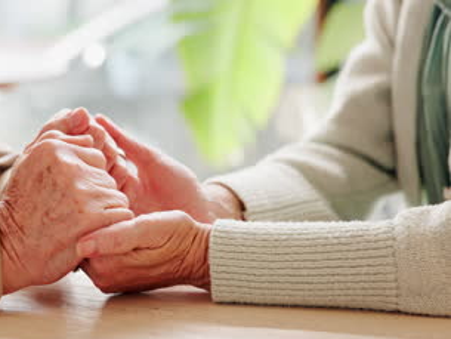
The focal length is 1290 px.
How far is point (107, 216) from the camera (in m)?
0.964
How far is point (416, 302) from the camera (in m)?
0.896
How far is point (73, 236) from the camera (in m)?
0.955
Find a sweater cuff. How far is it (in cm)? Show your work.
Location: (305, 264)
Edge pixels: (209, 259), (397, 268)
Span in pixels = √((397 - 209)² + (268 - 259)²) = 188 px
Actual span ≈ 13.5 cm
Depth = focal length · actual span / span in pixels = 1290 · 13.5 / 188 = 92.6 cm
